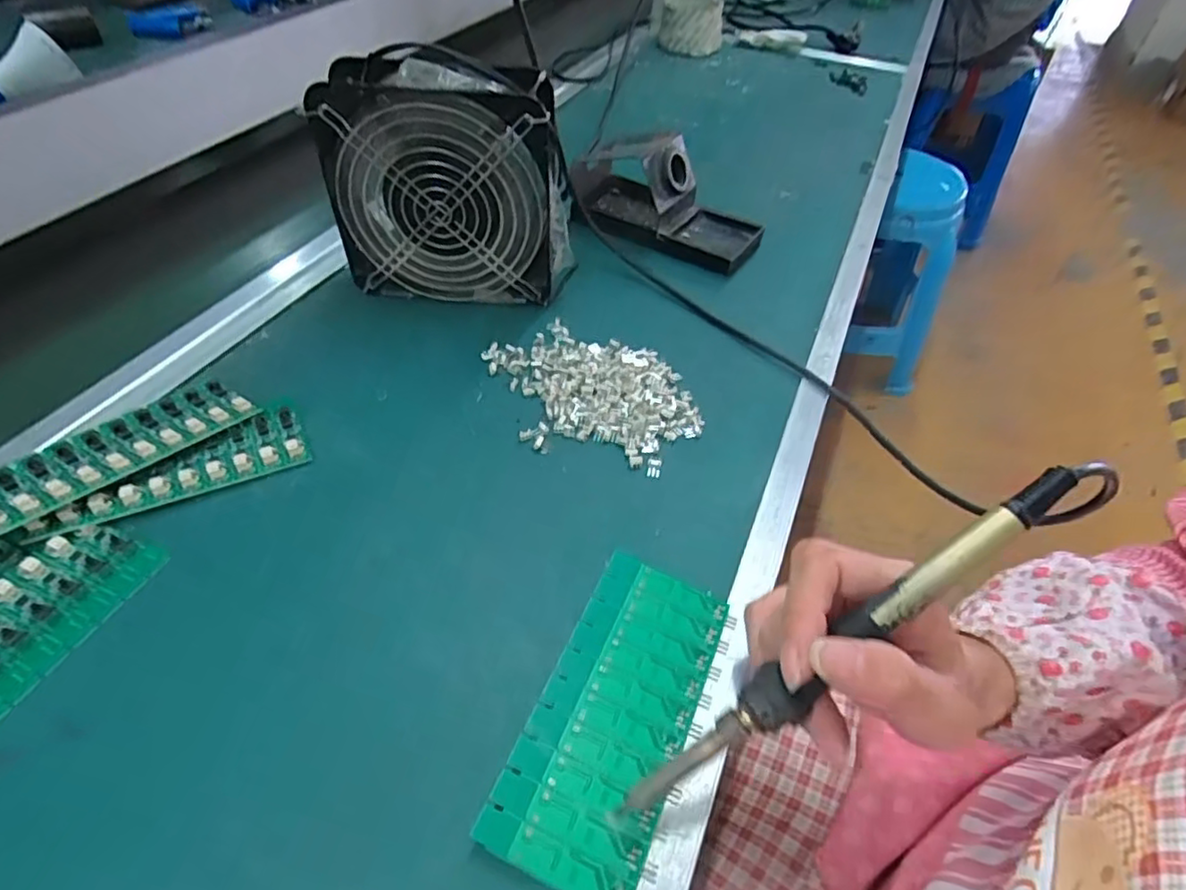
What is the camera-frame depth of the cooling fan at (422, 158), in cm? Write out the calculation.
Edge pixels: (321, 172), (564, 172)
Actual span across the line of sight ≈ 17.0 cm
Span in the image = 564 - 321 = 243 px
Focal length ≈ 630 px
Depth = focal length · actual span / span in the image = 630 · 17.0 / 243 = 44.1 cm
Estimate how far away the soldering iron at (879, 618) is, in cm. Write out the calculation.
Edge pixels: (617, 812), (1116, 472)
Actual span across the line of sight ≈ 21.5 cm
Span in the image = √((1116 - 617)² + (812 - 472)²) = 604 px
Depth = focal length · actual span / span in the image = 630 · 21.5 / 604 = 22.4 cm
